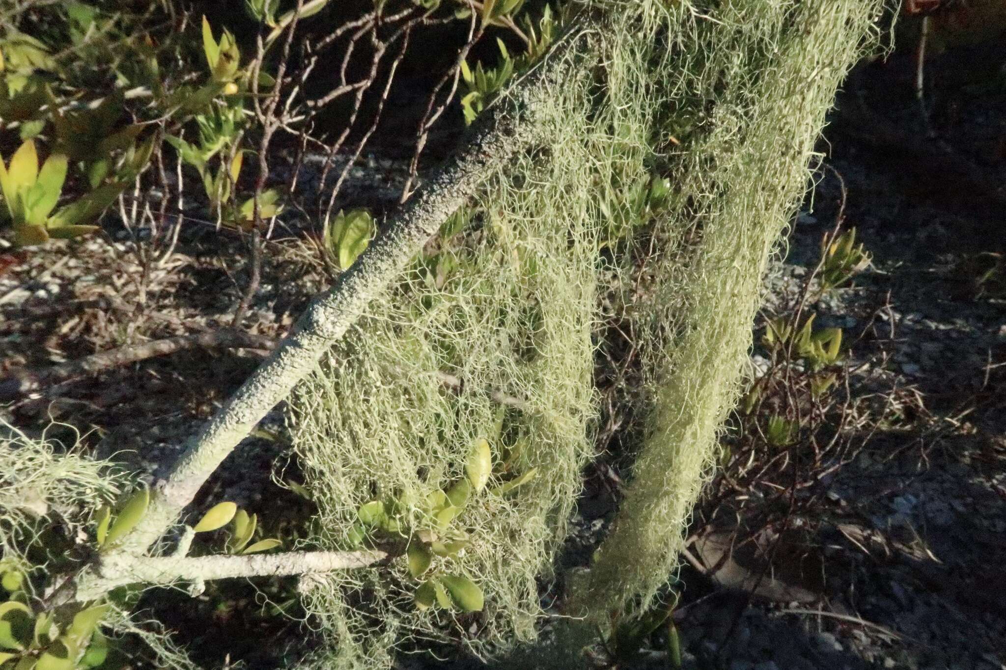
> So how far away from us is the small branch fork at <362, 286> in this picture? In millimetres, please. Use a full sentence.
Looking through the camera, the small branch fork at <362, 286> is about 618 millimetres away.
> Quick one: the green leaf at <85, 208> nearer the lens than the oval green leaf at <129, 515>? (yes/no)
no
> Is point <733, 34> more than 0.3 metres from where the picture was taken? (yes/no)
yes
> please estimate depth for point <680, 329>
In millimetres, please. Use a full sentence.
Seen from the camera, point <680, 329> lies at a depth of 738 millimetres.
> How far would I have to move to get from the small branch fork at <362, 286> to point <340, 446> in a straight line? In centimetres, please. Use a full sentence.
The straight-line distance between the small branch fork at <362, 286> and point <340, 446> is 15.5 centimetres.
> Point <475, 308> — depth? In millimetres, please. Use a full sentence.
Measured from the camera, point <475, 308> is 676 millimetres away.
